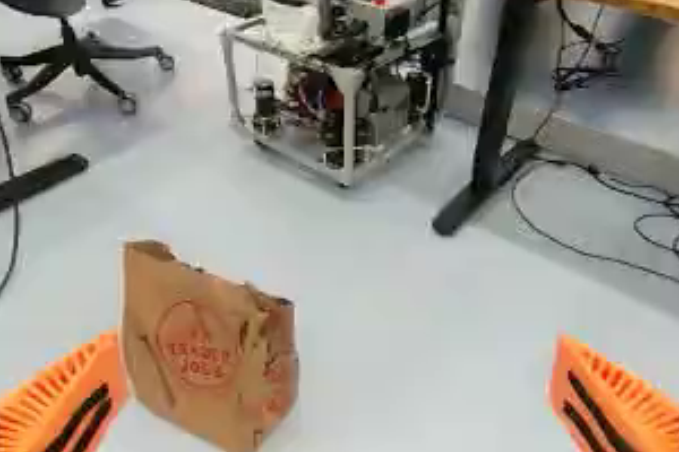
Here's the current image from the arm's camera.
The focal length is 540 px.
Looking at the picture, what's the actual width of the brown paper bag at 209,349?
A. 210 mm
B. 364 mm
B.
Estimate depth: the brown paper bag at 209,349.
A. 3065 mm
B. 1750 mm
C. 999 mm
C.
